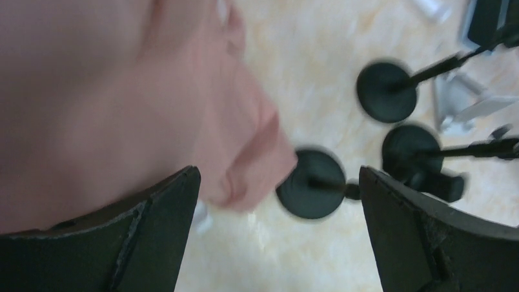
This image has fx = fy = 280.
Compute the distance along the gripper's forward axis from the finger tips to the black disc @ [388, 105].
approximately 0.253 metres

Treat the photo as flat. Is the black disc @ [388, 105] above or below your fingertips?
above

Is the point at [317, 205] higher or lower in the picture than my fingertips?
lower

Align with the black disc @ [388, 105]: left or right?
right

